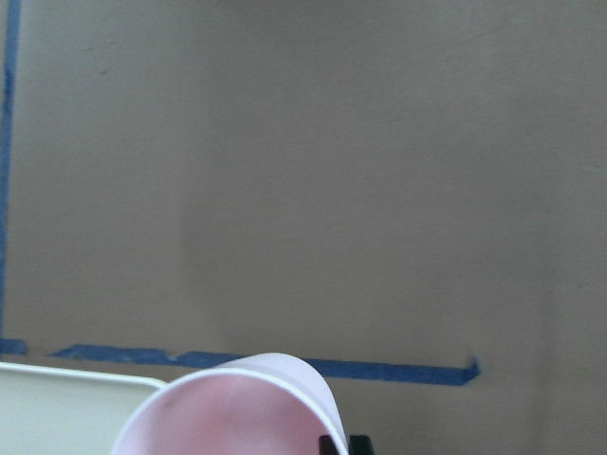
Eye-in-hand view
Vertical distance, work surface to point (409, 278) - 0.00 metres.
